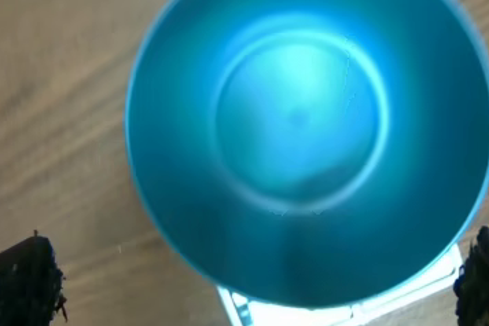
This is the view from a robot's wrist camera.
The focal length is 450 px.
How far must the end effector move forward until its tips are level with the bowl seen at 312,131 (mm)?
Close to 160 mm.

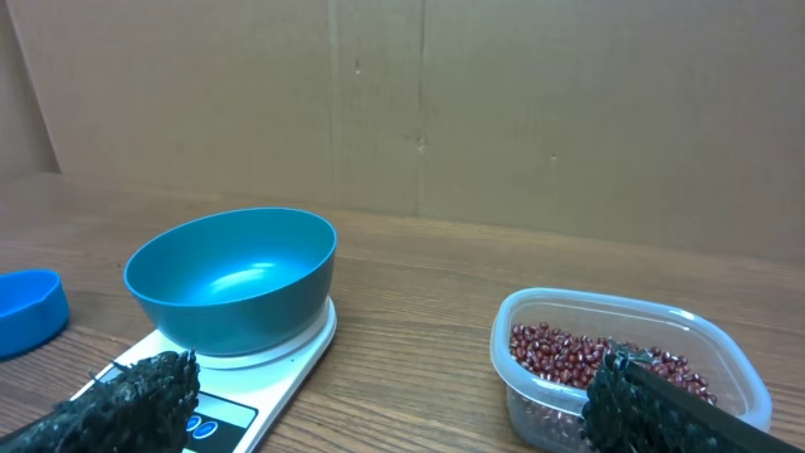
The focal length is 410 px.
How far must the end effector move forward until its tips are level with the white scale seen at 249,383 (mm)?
Close to 161 mm.

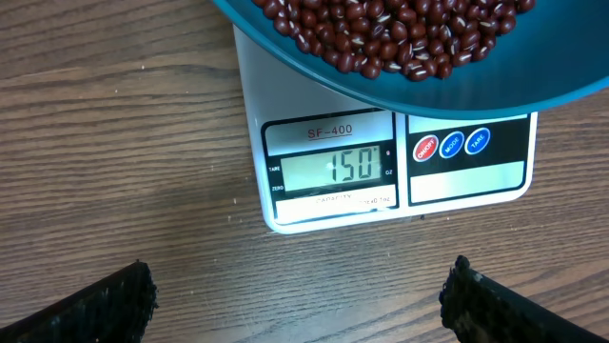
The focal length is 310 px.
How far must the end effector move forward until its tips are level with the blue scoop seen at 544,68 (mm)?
Close to 33 mm.

